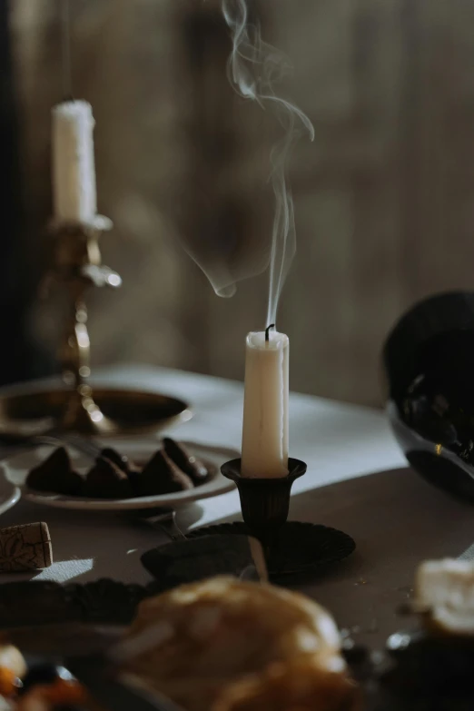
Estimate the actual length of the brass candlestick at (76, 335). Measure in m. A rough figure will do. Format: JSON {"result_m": 0.15}
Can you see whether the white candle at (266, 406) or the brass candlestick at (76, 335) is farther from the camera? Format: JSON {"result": "brass candlestick"}
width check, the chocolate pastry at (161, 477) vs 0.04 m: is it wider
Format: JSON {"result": false}
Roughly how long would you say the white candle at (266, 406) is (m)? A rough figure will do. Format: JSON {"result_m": 0.07}
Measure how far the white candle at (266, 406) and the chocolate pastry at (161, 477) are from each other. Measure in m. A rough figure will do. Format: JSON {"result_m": 0.11}
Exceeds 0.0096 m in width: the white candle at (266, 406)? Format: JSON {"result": true}
